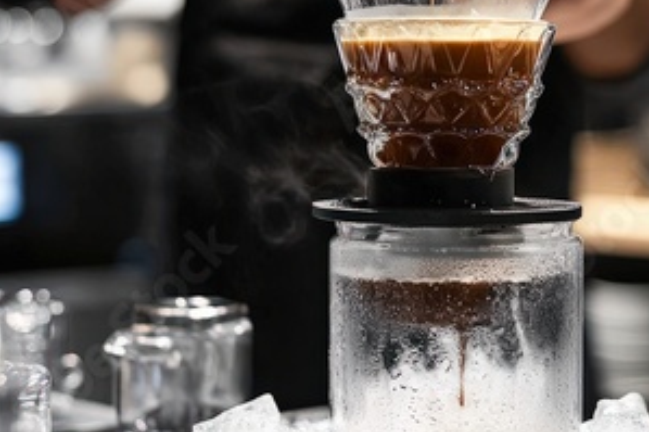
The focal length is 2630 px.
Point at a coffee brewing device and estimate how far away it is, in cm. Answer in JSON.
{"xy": [450, 229], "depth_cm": 111.5}
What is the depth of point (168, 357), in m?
1.373
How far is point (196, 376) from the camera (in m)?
1.380
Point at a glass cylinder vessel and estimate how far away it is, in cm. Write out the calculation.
Pixel: (459, 341)
Edges: (331, 318), (580, 363)
Apparent size = sqrt((580 - 331)^2 + (363 - 318)^2) = 253 px
Physical size: about 10.9 cm
Distance = focal length * physical size / apparent size = 2630 * 10.9 / 253 = 113.3 cm
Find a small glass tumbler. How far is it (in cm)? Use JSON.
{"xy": [29, 430], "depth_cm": 116.6}
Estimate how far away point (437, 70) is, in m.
1.128
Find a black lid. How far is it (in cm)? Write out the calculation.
Pixel: (450, 216)
Edges: (313, 211), (580, 213)
Apparent size = sqrt((580 - 313)^2 + (213 - 211)^2) = 267 px
Physical size: about 11.4 cm
Distance = focal length * physical size / apparent size = 2630 * 11.4 / 267 = 112.3 cm
